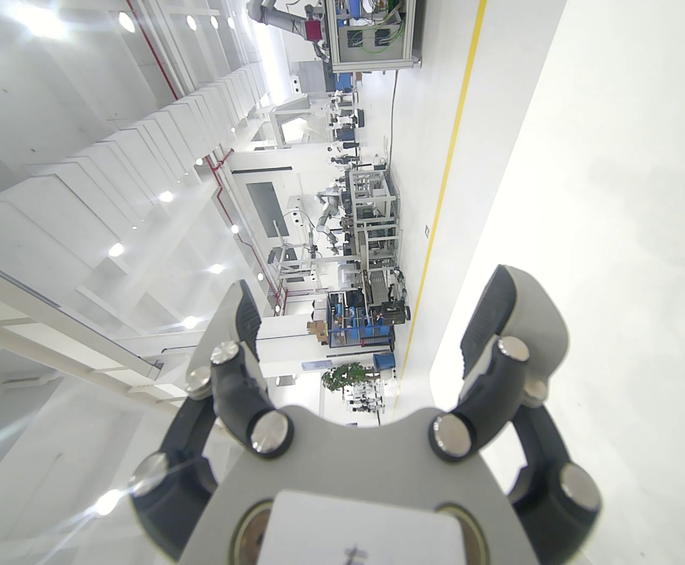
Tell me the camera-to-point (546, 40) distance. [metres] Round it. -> about 1.1 metres
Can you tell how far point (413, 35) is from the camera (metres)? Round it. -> about 2.5 metres
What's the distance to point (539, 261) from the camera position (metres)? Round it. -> about 0.3 metres
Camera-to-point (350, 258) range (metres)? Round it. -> about 4.7 metres
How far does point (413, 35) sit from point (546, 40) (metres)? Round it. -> about 2.0 metres
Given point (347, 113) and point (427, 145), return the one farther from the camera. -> point (347, 113)
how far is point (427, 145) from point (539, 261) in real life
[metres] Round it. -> about 2.6 metres
